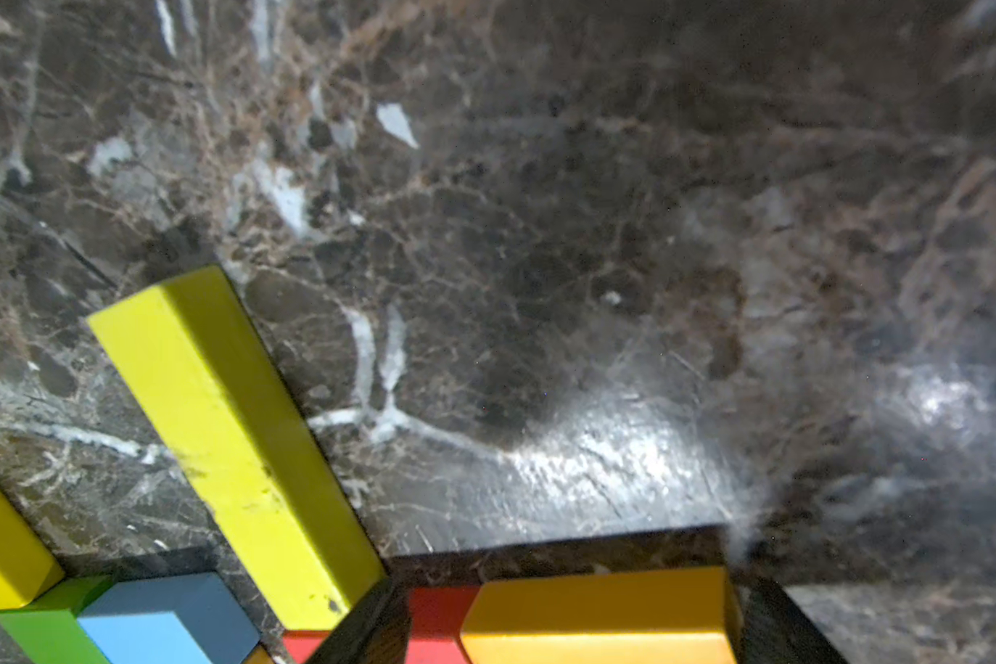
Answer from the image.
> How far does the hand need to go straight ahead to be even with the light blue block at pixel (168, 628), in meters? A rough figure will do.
Around 0.03 meters to go.
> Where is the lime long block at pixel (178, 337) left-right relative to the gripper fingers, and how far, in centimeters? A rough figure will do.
8 centimeters to the left to line up with the lime long block at pixel (178, 337).
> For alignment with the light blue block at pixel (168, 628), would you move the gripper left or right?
Left, no doubt.
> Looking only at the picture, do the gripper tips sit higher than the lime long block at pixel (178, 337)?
No.
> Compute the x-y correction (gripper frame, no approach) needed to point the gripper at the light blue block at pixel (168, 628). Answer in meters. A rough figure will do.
To line the gripper up with the light blue block at pixel (168, 628) in its own frame, it should move 0.13 meters to the left and 0.06 meters down.
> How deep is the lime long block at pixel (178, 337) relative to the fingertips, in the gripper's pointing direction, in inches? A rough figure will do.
About 1 inch.
